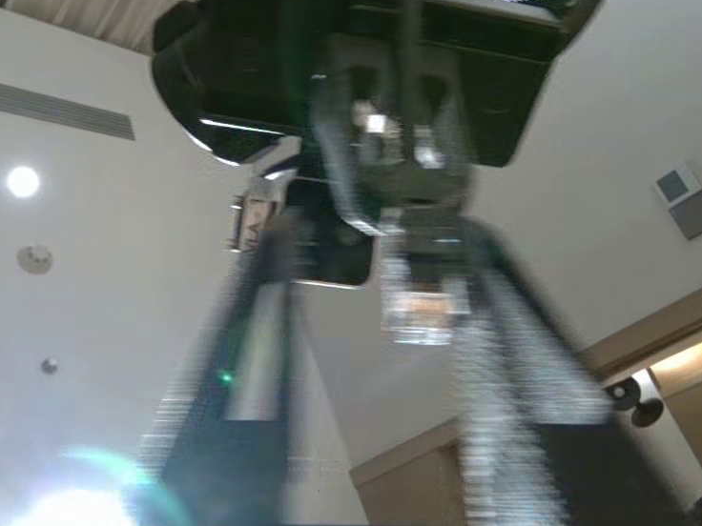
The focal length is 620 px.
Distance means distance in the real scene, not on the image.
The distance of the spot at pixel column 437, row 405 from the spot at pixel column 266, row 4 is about 1.7 m.
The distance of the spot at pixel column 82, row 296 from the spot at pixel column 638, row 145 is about 1.6 m.
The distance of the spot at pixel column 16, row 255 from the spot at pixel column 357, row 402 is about 1.1 m.
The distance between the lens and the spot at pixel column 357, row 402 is 2.1 m.
